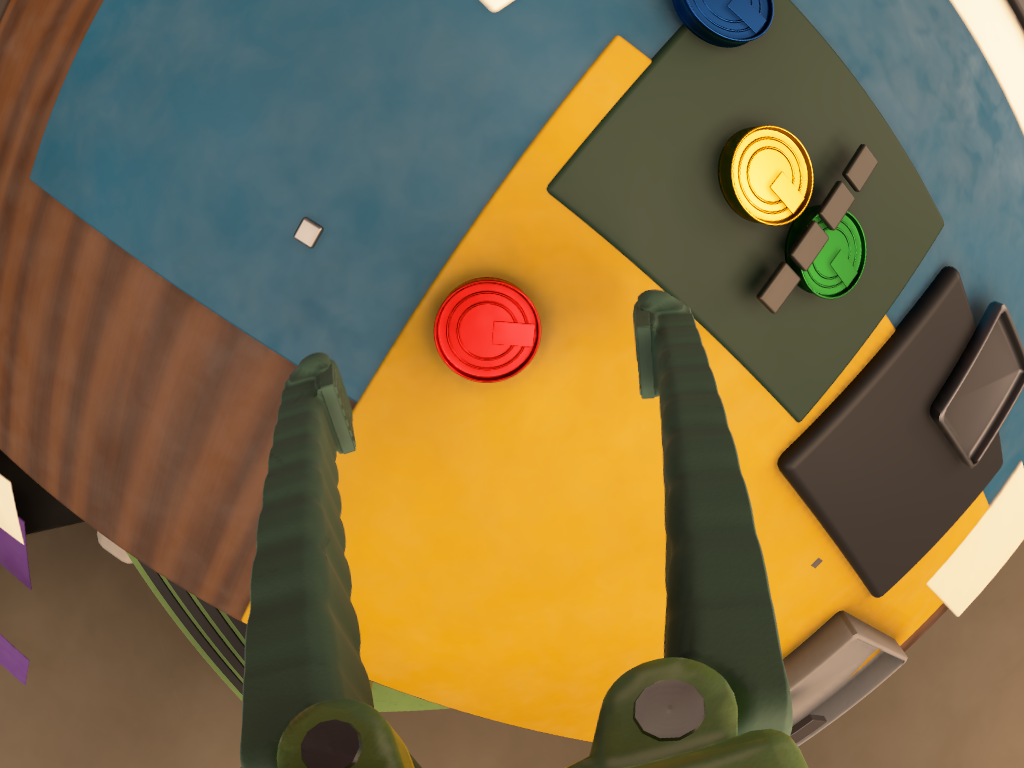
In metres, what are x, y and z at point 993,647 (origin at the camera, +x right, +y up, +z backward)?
(1.750, -0.958, -0.963)

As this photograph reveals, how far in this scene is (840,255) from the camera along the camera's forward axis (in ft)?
0.868

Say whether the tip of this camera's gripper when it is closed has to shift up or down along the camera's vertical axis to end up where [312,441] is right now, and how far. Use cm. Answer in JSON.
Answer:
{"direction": "down", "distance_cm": 3.1}

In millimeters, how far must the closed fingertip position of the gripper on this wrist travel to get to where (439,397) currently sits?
83

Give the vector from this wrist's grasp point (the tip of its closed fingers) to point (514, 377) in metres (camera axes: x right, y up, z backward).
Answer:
(0.013, -0.008, -0.070)

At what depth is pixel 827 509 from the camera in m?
0.354

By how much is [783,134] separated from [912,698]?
213.1cm

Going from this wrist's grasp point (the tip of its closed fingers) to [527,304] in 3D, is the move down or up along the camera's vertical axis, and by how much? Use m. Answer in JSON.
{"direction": "up", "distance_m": 0.033}

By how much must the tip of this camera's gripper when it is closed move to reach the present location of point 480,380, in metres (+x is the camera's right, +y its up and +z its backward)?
(-0.007, -0.010, -0.055)

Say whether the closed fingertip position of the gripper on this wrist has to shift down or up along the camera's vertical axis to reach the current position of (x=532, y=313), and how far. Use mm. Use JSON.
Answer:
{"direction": "up", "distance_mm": 28}

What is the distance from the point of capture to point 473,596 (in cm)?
37.6

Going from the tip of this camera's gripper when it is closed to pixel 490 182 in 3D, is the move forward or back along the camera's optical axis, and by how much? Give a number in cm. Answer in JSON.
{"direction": "forward", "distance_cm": 2.7}

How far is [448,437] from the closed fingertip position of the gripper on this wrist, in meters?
0.101

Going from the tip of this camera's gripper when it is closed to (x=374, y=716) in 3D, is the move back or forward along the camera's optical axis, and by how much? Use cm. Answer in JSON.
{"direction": "back", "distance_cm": 17.8}

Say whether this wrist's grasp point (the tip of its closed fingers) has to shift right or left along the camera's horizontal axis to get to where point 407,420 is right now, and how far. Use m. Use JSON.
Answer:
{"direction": "left", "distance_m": 0.056}

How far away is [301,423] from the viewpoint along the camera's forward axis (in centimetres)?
16.3

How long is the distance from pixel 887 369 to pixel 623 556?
10.30 inches

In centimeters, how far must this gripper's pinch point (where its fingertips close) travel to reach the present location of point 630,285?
10.9

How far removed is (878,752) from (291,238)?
7.601 ft

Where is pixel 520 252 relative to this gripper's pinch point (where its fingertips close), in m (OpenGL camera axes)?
(0.016, 0.063, -0.041)
